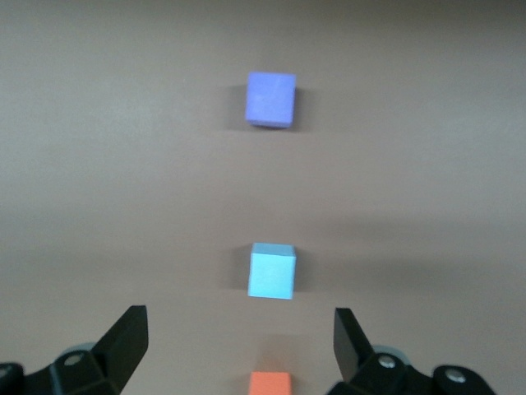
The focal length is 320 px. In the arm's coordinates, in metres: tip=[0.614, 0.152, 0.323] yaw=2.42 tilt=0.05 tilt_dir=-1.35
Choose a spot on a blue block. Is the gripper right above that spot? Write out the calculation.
Blue block: at (271, 271)
Going straight down, the gripper lands at: (264, 219)
Offset right in the picture ≈ 0.011 m
Offset up in the picture ≈ -0.062 m
Picture right, in the arm's axes = (cos(yaw), sin(yaw)) = (cos(2.42), sin(2.42)) = (-0.751, 0.661)
Picture up, in the arm's axes = (-sin(yaw), cos(yaw)) = (-0.661, -0.751)
Move = offset right * picture right + offset up * picture up = 0.011 * (-0.751, 0.661) + (-0.062) * (-0.661, -0.751) = (0.033, 0.054) m
Goal = tip + move = (0.614, 0.152) + (0.033, 0.054) = (0.647, 0.206) m
Distance to move = sqrt(0.033^2 + 0.054^2) = 0.063 m
Lined up (within 0.02 m)? 0.063 >= 0.02, so no
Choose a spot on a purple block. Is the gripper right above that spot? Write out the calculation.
Purple block: at (269, 99)
Going straight down, the gripper lands at: (264, 219)
Offset right in the picture ≈ 0.011 m
Offset up in the picture ≈ 0.165 m
Picture right, in the arm's axes = (cos(yaw), sin(yaw)) = (cos(2.42), sin(2.42)) = (-0.751, 0.661)
Picture up, in the arm's axes = (-sin(yaw), cos(yaw)) = (-0.661, -0.751)
Move = offset right * picture right + offset up * picture up = 0.011 * (-0.751, 0.661) + 0.165 * (-0.661, -0.751) = (-0.117, -0.117) m
Goal = tip + move = (0.614, 0.152) + (-0.117, -0.117) = (0.497, 0.035) m
Distance to move = sqrt((-0.117)^2 + (-0.117)^2) = 0.165 m
Lined up (within 0.02 m)? 0.165 >= 0.02, so no
